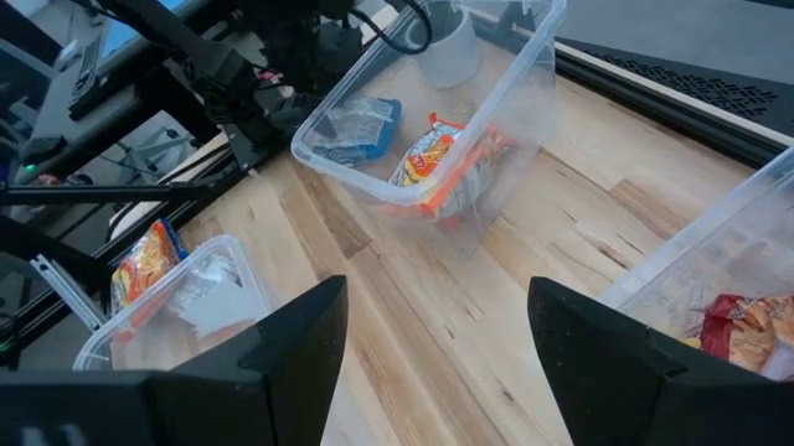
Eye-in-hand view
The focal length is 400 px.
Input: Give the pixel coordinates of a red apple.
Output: Not in frame.
Input: tell me up or down in the wrist image to point at the red-orange packet seen at (742, 328)
Output: Down.
